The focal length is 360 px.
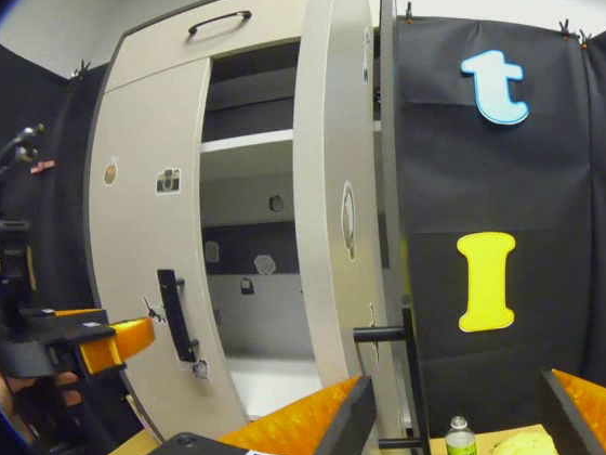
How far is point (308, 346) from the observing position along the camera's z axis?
71.2cm

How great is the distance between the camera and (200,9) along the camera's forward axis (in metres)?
0.439

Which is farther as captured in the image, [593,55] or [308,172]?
[593,55]

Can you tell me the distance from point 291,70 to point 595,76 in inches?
35.12

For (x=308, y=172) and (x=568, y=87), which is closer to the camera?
(x=308, y=172)

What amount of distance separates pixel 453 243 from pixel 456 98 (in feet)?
1.303

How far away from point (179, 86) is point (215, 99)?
1.066 feet

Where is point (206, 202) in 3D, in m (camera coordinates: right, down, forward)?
(-0.222, -0.060, 0.758)

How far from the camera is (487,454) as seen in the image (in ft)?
1.314

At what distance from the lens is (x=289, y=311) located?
2.353ft

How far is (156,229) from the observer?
12.43 inches

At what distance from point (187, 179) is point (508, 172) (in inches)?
27.28

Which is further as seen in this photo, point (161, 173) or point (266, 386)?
point (266, 386)

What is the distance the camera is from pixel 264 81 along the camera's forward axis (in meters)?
0.550

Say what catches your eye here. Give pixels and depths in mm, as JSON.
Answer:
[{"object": "small green bottle", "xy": [462, 450], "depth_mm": 354}]

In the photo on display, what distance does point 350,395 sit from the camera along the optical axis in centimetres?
12.9

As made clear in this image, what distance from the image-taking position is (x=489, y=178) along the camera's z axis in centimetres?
69.3

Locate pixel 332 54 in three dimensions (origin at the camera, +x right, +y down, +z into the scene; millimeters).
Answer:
(7, -100, 160)
